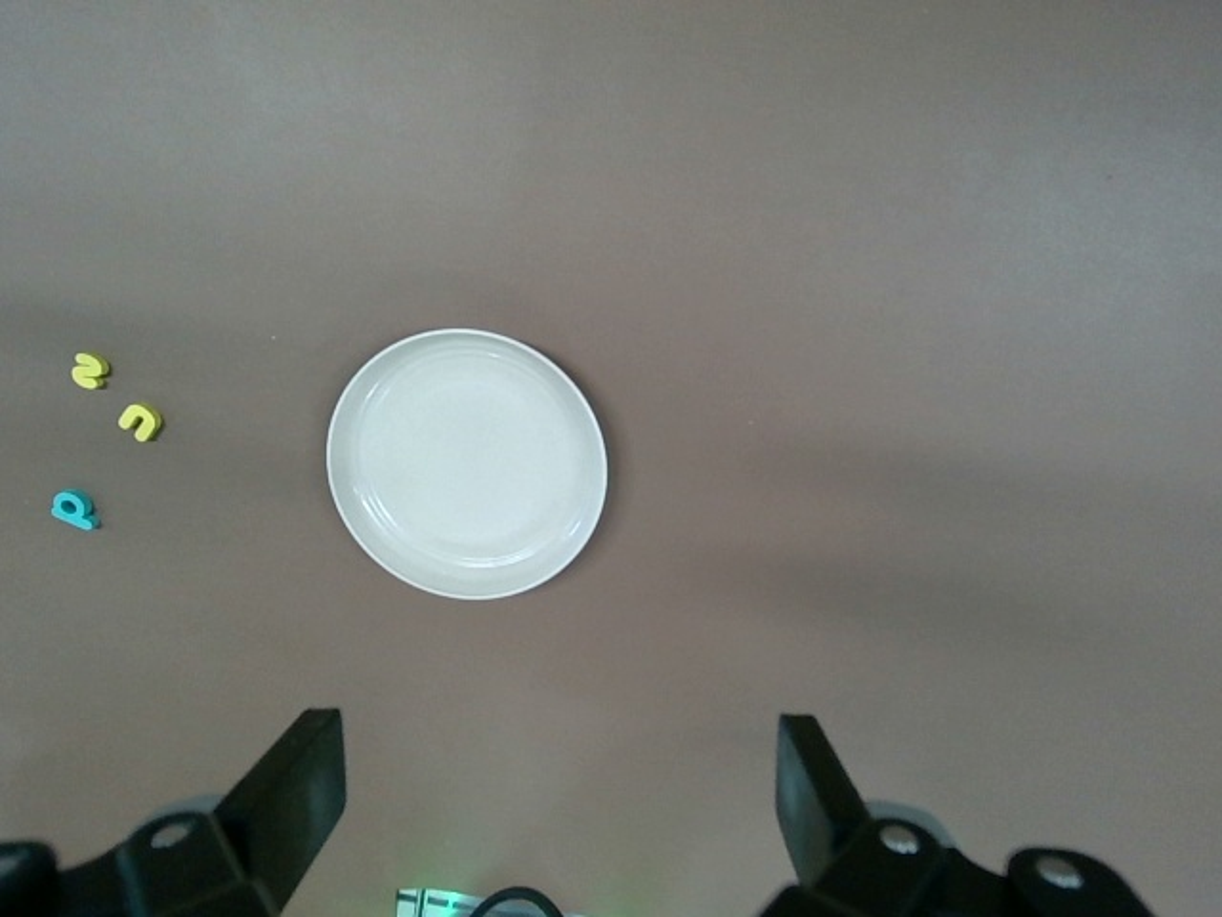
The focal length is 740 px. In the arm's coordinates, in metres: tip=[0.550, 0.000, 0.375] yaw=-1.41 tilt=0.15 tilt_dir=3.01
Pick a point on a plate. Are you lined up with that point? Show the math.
Plate: at (464, 444)
Going straight down, the gripper lands at: (616, 411)
Offset right in the image: about -0.110 m
Offset up in the image: about -0.023 m
Image right, in the arm's axes = (cos(yaw), sin(yaw)) = (cos(-1.41), sin(-1.41)) = (0.160, -0.987)
Image up, in the arm's axes = (-sin(yaw), cos(yaw)) = (0.987, 0.160)
Move = offset right * image right + offset up * image up = -0.110 * (0.160, -0.987) + (-0.023) * (0.987, 0.160) = (-0.040, 0.105) m
New position = tip + move = (0.550, 0.000) + (-0.040, 0.105) = (0.510, 0.105) m
Length of the move = sqrt((-0.040)^2 + 0.105^2) = 0.112 m
Lined up (within 0.02 m)? 0.112 >= 0.02, so no
